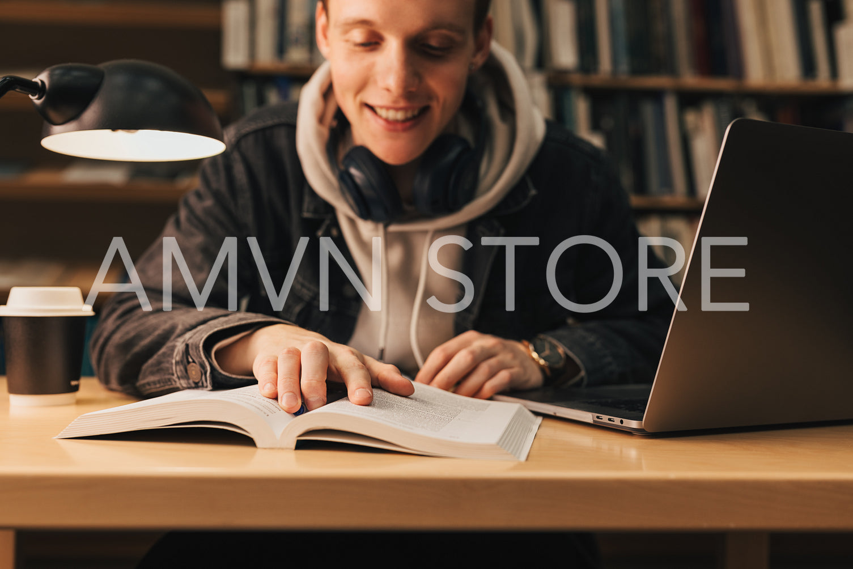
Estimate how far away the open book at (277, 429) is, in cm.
52.3
